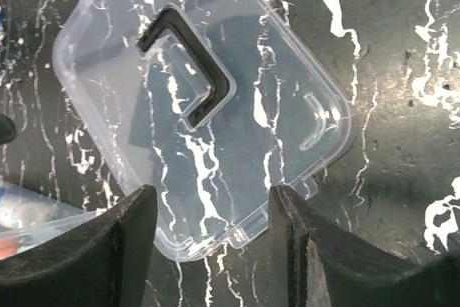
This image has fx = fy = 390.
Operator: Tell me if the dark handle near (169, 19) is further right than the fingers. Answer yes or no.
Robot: No.
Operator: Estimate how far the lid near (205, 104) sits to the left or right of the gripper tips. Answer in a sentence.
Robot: The lateral shift required before the jaws line up with the lid near (205, 104) is 0.010 metres to the left.
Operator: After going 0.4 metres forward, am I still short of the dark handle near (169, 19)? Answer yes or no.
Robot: No.
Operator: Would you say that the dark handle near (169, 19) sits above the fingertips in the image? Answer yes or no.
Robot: Yes.
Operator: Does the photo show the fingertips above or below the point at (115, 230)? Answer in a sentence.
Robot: The fingertips appear above the point at (115, 230) in the photo.
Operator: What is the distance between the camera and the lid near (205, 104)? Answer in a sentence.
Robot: In camera coordinates, the lid near (205, 104) has a depth of 0.282 metres.
